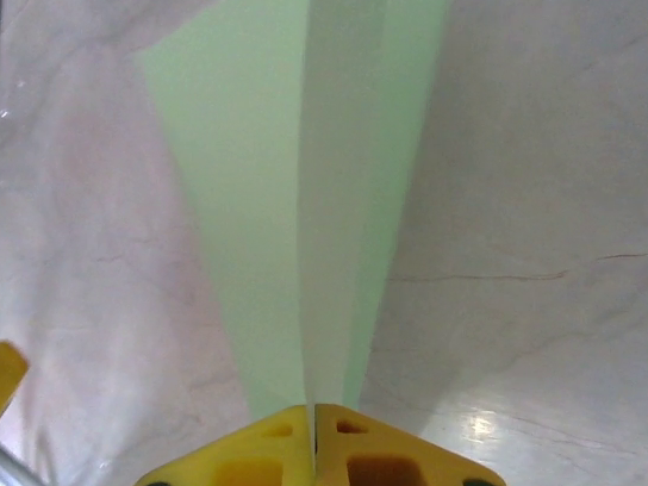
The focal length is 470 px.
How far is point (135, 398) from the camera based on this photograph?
0.287 m

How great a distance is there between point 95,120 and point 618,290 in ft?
0.845

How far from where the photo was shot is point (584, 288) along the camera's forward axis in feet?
0.453

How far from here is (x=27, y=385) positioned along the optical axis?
380 mm

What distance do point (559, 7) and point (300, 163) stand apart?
9.8 cm

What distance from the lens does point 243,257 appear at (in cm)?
21.3

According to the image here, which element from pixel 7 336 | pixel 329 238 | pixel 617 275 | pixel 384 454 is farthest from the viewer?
pixel 7 336

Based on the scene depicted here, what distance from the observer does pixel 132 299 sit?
0.269 m

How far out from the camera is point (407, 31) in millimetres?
153

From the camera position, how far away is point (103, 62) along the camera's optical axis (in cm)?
24.4

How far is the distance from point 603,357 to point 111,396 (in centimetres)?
28.6

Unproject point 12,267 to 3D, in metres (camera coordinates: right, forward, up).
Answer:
(-0.243, 0.353, -0.019)

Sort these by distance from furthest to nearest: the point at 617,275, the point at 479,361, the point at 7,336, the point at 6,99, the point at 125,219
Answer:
the point at 7,336, the point at 6,99, the point at 125,219, the point at 479,361, the point at 617,275

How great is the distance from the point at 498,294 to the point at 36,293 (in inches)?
12.98

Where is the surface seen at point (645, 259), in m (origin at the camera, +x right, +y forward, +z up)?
(0.087, 0.129, -0.004)

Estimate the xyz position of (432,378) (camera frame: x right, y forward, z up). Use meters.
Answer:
(0.040, 0.170, -0.049)

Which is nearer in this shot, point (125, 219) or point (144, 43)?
point (144, 43)

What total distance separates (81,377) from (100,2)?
24.2 cm

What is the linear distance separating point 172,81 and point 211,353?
13.4cm

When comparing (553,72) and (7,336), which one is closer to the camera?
(553,72)

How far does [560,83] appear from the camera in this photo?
5.22 inches

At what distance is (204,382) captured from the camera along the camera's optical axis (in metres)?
0.245

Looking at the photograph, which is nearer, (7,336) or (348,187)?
(348,187)
